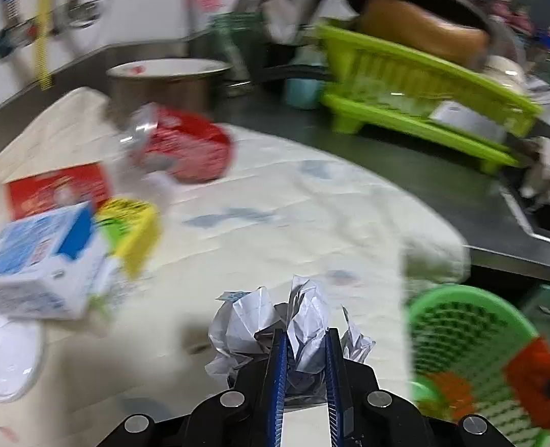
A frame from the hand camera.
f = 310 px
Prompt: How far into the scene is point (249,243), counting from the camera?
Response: about 290 mm

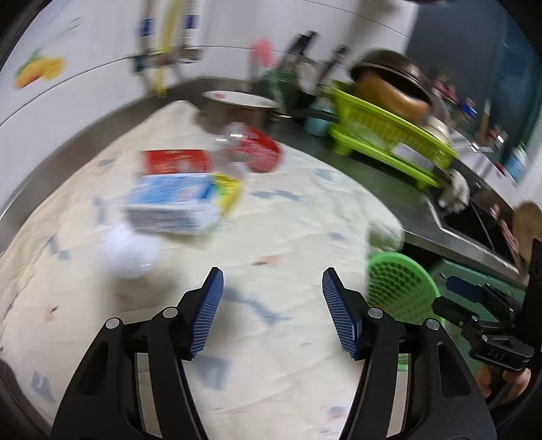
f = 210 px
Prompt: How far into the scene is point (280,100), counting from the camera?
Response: about 591 mm

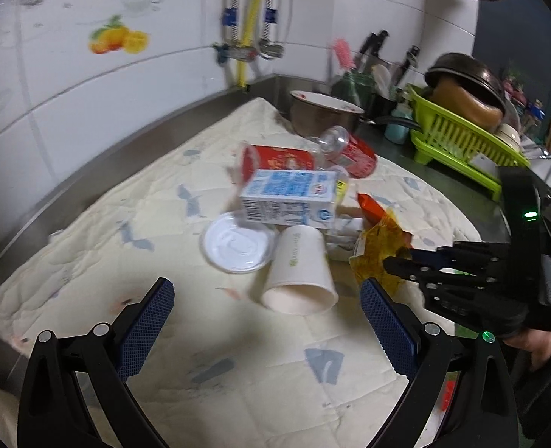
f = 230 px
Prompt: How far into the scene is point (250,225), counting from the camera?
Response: about 329 mm

